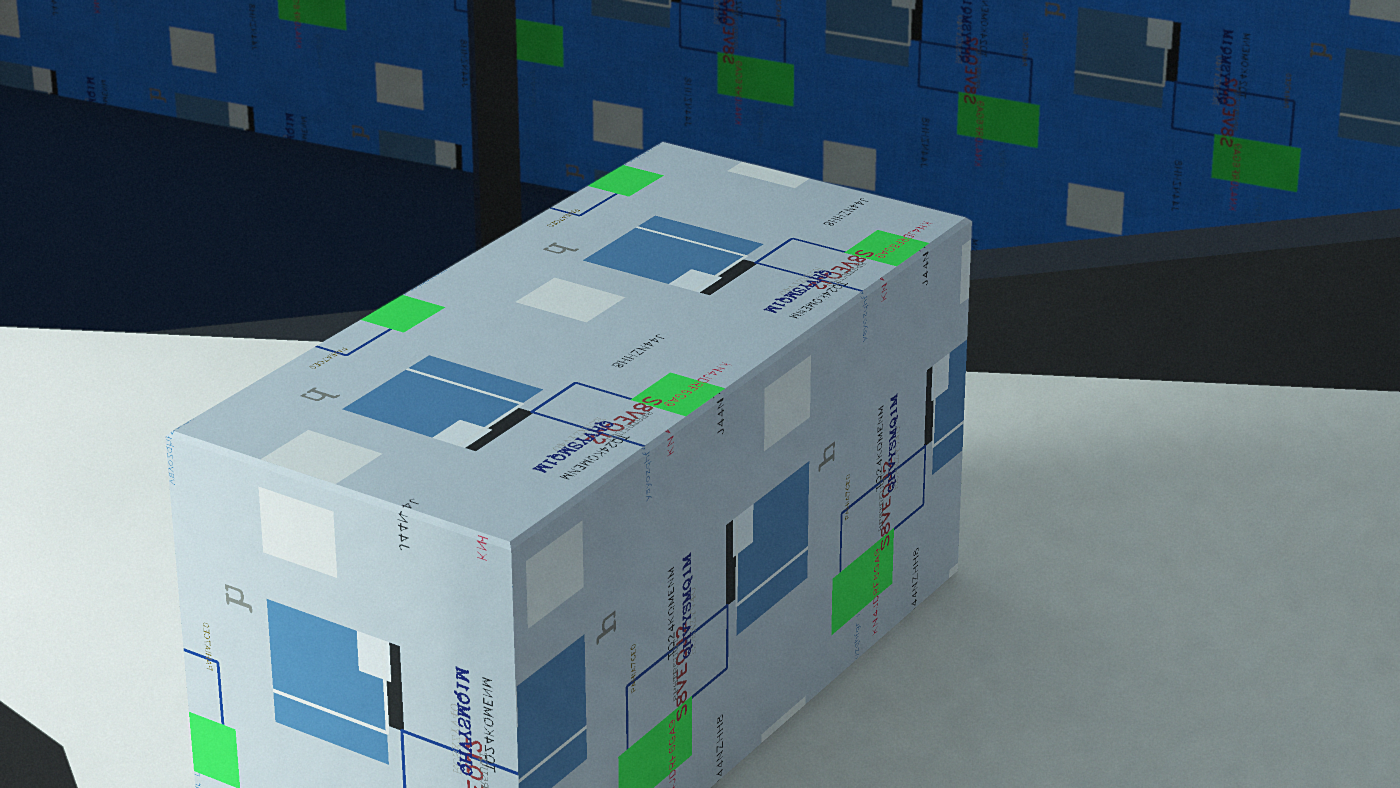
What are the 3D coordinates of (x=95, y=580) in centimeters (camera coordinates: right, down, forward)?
(-10.7, 3.3, 57.5)

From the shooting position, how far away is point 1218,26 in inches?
132.37

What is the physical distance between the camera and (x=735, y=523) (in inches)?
19.69

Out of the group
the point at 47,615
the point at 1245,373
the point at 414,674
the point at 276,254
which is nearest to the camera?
the point at 414,674

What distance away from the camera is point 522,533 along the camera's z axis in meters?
0.449

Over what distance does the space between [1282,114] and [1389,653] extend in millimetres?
2882

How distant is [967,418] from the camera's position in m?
0.630

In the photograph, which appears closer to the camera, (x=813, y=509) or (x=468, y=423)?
(x=468, y=423)

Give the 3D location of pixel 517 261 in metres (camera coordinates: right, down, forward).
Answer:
(-0.030, -0.022, 0.529)

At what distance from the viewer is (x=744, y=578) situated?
507 mm

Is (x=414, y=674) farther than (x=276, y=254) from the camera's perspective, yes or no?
No

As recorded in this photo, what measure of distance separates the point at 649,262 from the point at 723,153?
316.4 cm

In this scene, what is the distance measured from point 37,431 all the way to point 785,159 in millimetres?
3046

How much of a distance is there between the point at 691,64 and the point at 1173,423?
3.048 meters

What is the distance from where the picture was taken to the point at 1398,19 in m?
3.276

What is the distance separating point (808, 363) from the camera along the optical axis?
50.8 centimetres

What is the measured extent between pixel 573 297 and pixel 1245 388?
180 mm

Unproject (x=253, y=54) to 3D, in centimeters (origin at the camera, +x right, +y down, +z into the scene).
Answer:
(-53.8, -40.9, 390.6)

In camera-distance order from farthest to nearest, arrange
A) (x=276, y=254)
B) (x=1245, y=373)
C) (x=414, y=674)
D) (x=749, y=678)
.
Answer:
(x=276, y=254) > (x=1245, y=373) > (x=749, y=678) > (x=414, y=674)

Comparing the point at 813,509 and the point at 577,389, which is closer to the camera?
the point at 577,389

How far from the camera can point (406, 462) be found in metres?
0.467

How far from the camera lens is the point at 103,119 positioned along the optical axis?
3.990m
